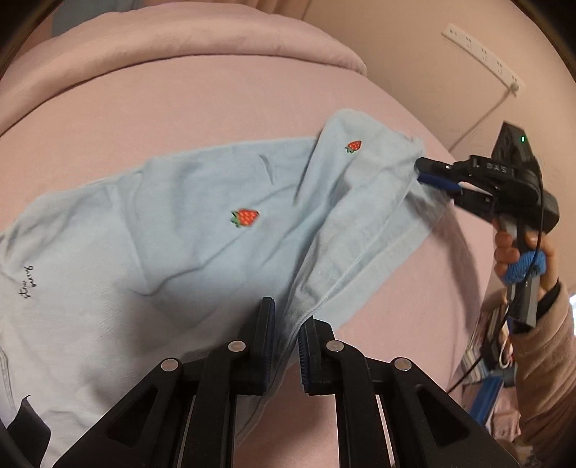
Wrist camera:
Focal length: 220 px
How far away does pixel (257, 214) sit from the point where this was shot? Around 14.9 centimetres.
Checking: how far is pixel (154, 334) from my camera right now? Roughly 10.1 centimetres from the viewpoint.
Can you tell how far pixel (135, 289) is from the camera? The depth is 10.4 centimetres.
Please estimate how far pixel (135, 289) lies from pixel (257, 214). Looks like 9.3 centimetres.
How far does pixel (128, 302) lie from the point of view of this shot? Maybe 10.0 centimetres.
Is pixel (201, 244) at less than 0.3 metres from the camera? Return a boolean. true
